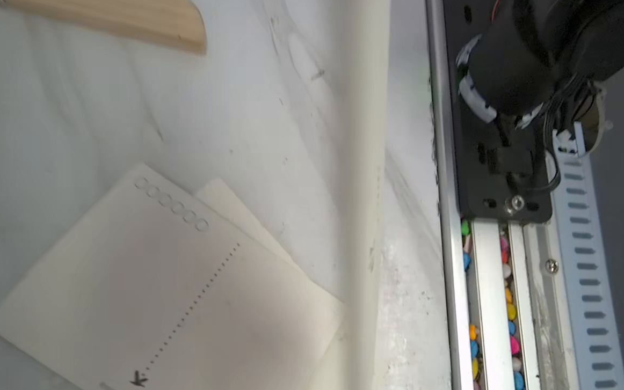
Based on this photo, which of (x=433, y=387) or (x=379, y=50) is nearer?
(x=433, y=387)

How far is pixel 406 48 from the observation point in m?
0.276

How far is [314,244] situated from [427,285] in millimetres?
77

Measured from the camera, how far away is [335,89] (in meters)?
0.255

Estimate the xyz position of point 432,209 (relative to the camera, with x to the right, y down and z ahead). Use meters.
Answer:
(0.083, 0.010, 0.238)

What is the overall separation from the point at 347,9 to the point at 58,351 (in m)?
0.264

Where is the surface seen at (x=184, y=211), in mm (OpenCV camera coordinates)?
(-69, 10, 213)

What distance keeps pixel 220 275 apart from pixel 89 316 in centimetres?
6.3

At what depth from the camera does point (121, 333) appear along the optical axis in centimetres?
19.0

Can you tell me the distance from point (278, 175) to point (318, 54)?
90mm

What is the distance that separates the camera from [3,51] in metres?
0.231

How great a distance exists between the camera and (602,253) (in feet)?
0.811

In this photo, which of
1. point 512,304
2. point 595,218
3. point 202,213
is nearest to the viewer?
point 202,213

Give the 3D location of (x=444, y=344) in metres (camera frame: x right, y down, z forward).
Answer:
(0.083, 0.088, 0.210)

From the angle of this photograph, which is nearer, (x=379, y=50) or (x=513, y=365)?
(x=513, y=365)

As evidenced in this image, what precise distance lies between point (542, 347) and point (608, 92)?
0.736 ft

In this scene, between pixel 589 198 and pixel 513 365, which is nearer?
pixel 513 365

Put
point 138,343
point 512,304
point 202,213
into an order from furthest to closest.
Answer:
point 512,304 > point 202,213 > point 138,343

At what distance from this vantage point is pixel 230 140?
23.3 centimetres

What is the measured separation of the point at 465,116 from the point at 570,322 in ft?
0.511

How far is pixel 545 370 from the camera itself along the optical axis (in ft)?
0.701

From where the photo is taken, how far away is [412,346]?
20.8 centimetres

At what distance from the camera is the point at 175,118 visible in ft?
0.763
